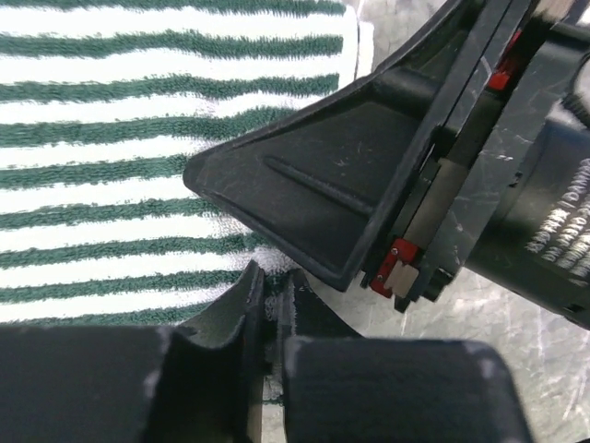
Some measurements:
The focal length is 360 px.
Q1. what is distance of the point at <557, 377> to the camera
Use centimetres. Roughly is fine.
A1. 25

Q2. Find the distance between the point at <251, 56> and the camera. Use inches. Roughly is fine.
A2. 6

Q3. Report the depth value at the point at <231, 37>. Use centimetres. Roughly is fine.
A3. 15

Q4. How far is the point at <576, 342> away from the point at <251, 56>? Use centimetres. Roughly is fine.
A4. 28

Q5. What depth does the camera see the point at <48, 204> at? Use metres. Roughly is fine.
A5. 0.16

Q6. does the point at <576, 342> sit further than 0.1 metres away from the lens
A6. yes

